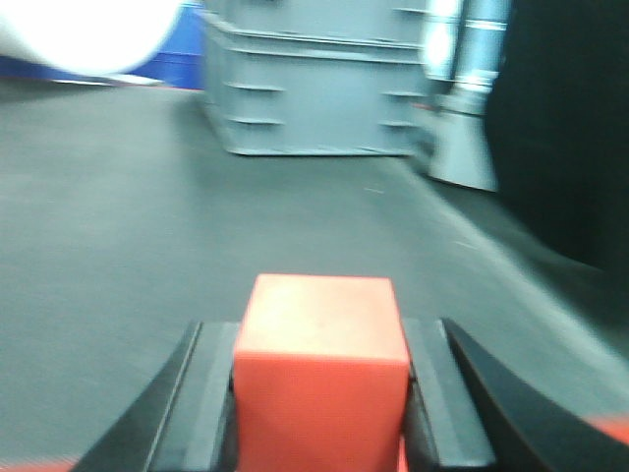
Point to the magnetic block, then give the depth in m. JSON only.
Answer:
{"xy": [320, 387], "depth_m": 0.089}

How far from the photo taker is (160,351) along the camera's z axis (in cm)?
44.2

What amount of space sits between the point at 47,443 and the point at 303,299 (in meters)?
0.334

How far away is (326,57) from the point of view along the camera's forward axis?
90.7 centimetres

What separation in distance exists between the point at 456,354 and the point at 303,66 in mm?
873

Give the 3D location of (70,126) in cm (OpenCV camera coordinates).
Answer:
(-50.2, -19.2, 100.8)

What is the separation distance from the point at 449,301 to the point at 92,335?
382 millimetres

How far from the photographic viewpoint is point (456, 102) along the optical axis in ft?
2.816

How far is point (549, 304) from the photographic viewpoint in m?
0.591

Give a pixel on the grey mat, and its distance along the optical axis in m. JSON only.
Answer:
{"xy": [148, 246], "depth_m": 0.614}

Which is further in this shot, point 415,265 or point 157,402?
point 415,265

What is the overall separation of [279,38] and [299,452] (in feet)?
2.830

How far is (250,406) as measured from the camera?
90 millimetres

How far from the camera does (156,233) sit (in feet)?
2.114

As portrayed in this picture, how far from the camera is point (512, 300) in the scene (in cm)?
59.0

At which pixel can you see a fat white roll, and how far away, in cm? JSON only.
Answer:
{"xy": [80, 30], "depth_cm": 117.2}

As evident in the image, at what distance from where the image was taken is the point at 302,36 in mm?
879

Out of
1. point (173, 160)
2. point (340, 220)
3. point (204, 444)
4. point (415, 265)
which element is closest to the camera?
point (204, 444)

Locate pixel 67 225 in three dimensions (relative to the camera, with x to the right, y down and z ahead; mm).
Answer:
(-321, 7, 637)

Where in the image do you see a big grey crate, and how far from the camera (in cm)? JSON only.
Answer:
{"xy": [314, 89], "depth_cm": 93.2}

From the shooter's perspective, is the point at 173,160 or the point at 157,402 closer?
the point at 157,402
